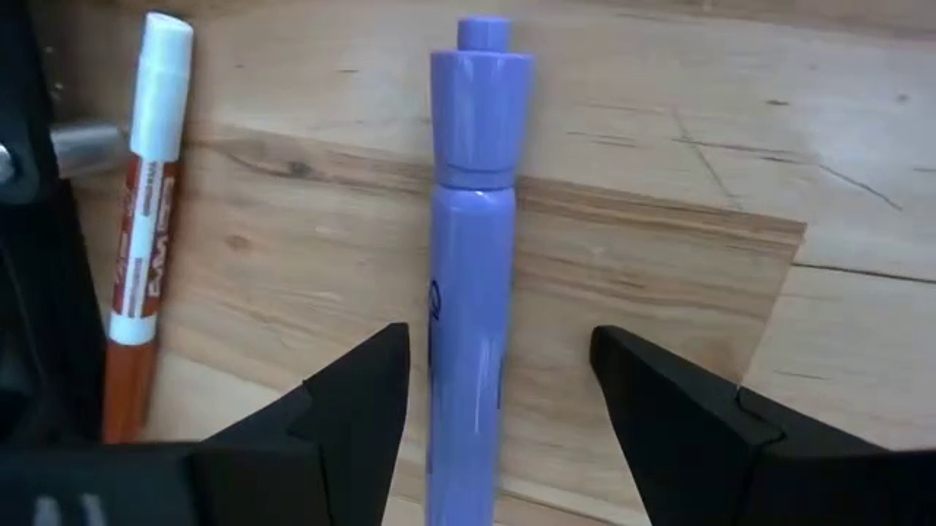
Q1. Range to the white cap located at (164,66)? Use a full sentence.
A1. The z-distance from the camera to the white cap located at (164,66) is 10.3 centimetres.

Q2. Range to the purple marker located at (483,75)? Use a full sentence.
A2. The z-distance from the camera to the purple marker located at (483,75) is 7.7 centimetres.

Q3. Estimate the sideways and vertical offset of the white cap located at (164,66) from the gripper's line of sight. Use a full sentence.
A3. Along its own axes, the gripper should go toward the white cap located at (164,66) by 7.8 centimetres left and 6.2 centimetres up.

Q4. What lateral correction lines the TCP up with the purple marker located at (483,75)? Use a full sentence.
A4. Relative to the jaws, the side-to-side position of the purple marker located at (483,75) is 0.8 centimetres left.

